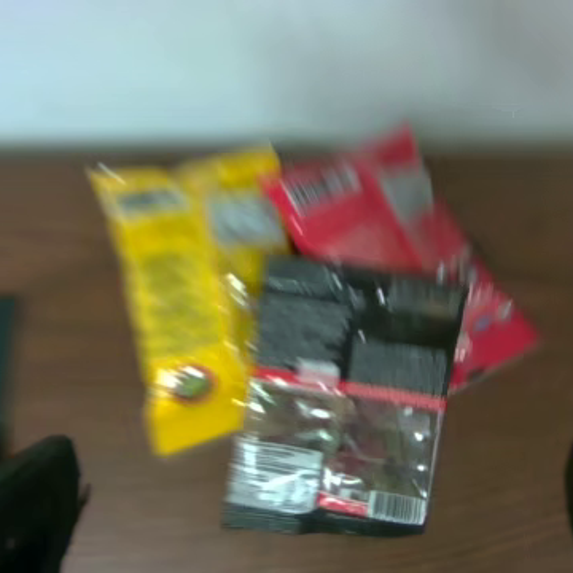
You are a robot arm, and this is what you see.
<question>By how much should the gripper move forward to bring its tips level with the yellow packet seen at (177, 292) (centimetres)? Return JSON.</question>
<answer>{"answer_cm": 20.1}</answer>
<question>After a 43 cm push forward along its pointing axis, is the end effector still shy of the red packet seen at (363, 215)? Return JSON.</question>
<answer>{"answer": false}</answer>
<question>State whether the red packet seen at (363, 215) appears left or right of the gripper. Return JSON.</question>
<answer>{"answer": "right"}</answer>
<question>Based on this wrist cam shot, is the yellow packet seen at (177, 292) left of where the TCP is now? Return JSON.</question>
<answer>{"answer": true}</answer>
